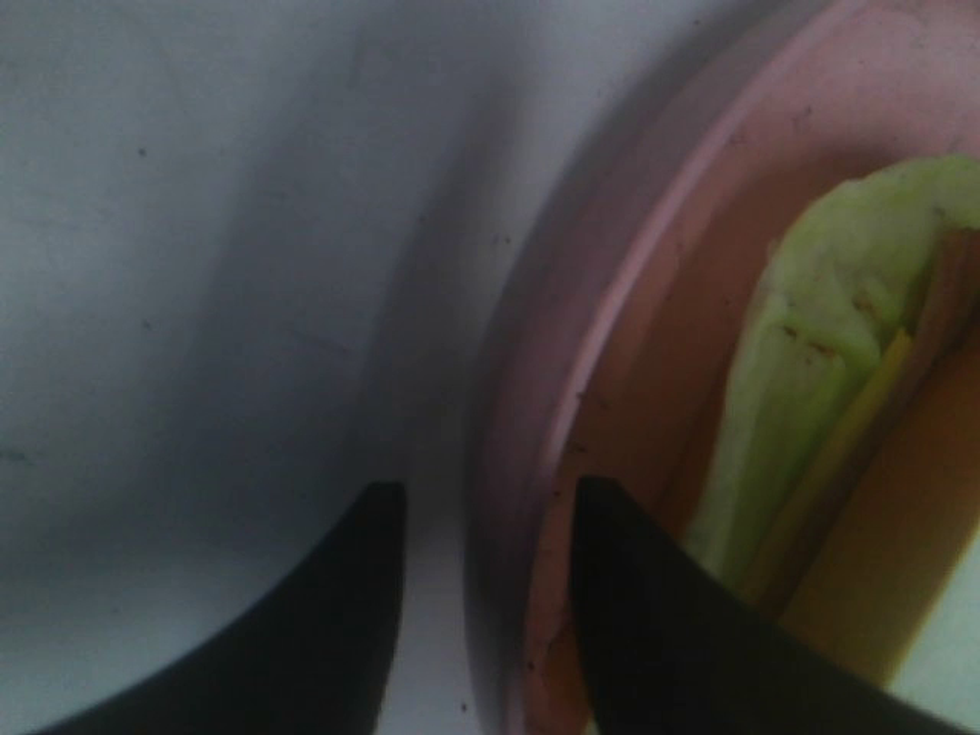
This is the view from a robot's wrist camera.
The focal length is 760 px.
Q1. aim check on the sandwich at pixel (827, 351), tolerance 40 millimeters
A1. nope

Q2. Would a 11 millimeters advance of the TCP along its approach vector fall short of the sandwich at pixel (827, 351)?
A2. yep

